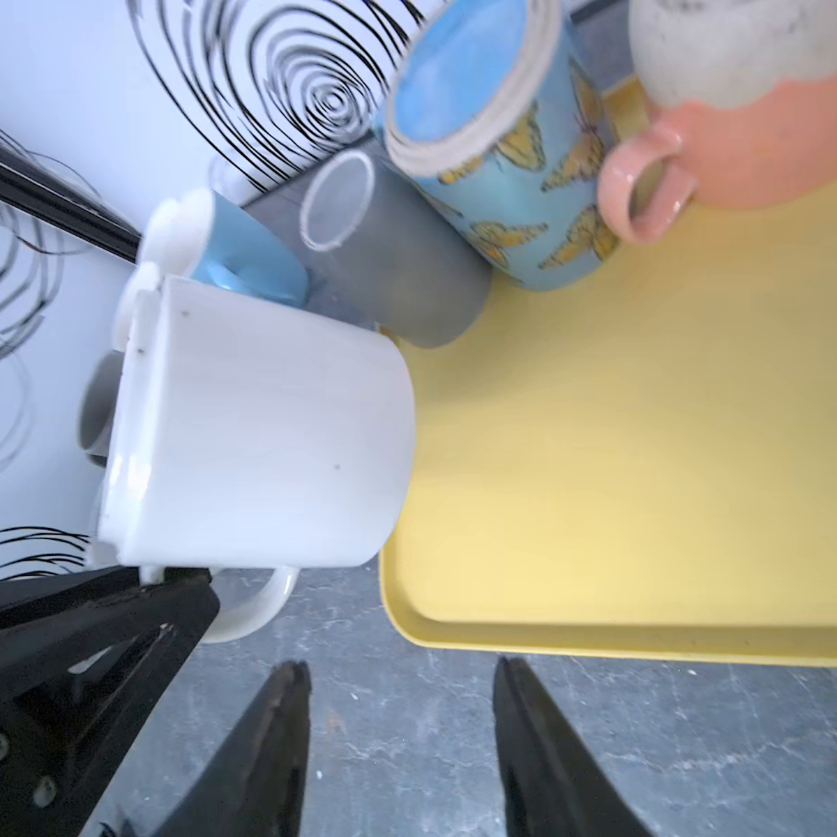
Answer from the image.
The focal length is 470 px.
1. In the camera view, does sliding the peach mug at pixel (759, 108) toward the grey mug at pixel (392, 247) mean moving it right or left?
left
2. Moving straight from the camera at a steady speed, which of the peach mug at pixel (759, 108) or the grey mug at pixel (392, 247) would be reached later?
the grey mug
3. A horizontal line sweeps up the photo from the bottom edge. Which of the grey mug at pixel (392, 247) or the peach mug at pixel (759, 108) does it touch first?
the grey mug
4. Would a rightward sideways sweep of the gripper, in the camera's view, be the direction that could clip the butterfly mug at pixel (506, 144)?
yes
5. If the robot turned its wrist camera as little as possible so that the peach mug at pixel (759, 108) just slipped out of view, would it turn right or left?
left
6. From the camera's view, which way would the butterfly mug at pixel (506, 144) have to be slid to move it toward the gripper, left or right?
left
